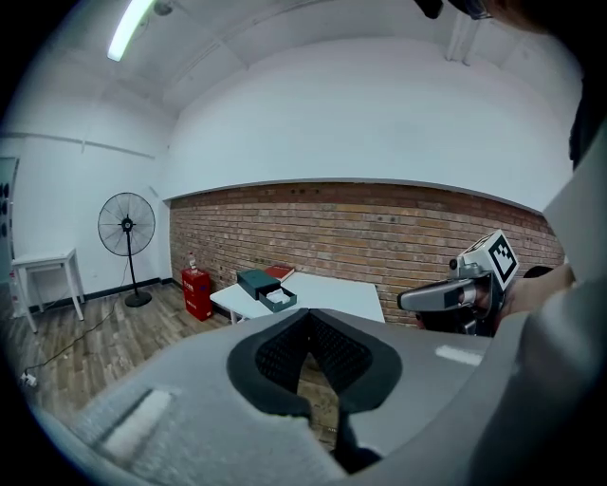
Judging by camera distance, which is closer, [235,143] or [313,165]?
[313,165]

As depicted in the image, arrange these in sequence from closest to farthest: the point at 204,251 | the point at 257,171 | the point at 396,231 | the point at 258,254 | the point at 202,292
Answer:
the point at 396,231
the point at 257,171
the point at 258,254
the point at 202,292
the point at 204,251

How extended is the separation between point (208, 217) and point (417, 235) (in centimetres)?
199.9

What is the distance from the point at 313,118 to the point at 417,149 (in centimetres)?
73.2

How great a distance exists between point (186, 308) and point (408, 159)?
2644 millimetres

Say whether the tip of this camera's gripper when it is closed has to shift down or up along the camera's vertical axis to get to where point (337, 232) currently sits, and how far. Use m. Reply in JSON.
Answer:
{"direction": "up", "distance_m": 0.112}

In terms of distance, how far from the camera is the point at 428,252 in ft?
2.58

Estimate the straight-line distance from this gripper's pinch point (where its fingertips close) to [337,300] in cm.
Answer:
65.9

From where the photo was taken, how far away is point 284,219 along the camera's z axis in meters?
1.13

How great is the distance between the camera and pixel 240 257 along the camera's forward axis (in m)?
1.31

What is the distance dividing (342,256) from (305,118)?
3.459 ft

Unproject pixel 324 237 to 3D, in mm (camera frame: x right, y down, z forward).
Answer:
(139, -19, 1025)

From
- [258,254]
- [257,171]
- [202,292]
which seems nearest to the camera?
[257,171]

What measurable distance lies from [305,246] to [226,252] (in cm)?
88.9

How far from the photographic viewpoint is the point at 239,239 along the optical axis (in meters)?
1.30

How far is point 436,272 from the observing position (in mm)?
768

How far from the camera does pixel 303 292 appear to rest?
0.77 metres

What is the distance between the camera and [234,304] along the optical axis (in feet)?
1.94

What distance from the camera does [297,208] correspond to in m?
1.08

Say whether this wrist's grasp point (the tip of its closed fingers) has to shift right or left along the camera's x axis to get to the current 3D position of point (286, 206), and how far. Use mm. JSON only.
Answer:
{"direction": "left", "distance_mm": 156}

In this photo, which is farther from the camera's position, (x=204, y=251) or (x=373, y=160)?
(x=204, y=251)

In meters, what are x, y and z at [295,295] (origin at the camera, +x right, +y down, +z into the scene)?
(-0.047, 0.258, 0.641)

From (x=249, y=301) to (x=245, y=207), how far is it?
91.5 centimetres

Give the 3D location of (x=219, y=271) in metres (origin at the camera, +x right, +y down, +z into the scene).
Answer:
(-0.961, 0.343, 1.445)

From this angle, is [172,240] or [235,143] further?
[172,240]

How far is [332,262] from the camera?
1.02 meters

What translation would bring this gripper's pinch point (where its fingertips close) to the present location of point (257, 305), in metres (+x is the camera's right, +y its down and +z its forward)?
(-0.229, 0.246, 0.499)
